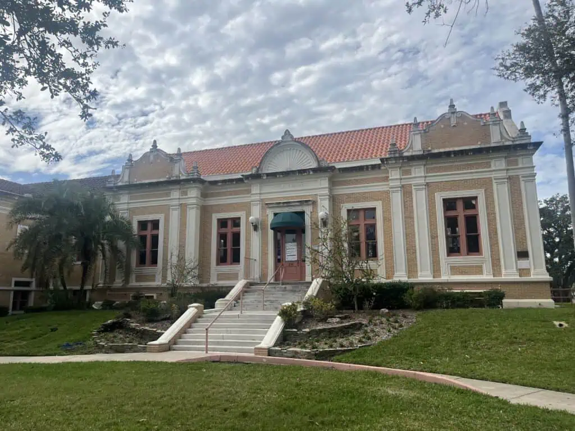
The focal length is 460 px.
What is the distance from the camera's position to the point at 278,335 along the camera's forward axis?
12.5m

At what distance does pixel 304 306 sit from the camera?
14.6 meters

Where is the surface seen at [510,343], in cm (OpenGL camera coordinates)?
(515, -295, -1068)

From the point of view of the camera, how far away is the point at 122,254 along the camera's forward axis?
21906mm

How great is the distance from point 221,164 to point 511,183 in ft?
46.1

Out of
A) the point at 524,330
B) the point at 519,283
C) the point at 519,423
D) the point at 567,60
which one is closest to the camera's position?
the point at 519,423

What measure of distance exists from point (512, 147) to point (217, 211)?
42.9 ft

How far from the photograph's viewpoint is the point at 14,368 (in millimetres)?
10766

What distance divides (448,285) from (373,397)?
469 inches

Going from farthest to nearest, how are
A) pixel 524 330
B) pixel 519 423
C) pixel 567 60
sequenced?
pixel 524 330 > pixel 567 60 > pixel 519 423

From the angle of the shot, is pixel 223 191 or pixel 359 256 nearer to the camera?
pixel 359 256

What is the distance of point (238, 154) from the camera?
25547mm

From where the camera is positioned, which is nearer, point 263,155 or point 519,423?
point 519,423

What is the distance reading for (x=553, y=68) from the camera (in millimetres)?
9461

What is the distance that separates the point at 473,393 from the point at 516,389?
3.72 ft

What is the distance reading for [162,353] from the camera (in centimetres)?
1262

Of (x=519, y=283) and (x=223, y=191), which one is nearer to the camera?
(x=519, y=283)

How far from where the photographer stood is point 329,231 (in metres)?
17.9

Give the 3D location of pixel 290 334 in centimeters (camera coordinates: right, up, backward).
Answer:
(9, -330, -1280)

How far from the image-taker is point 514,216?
17703mm

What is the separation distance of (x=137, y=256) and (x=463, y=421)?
1950 cm

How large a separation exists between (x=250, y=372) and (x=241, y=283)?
1015 centimetres

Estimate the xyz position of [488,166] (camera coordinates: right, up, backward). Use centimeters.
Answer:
(794, 194, -1831)
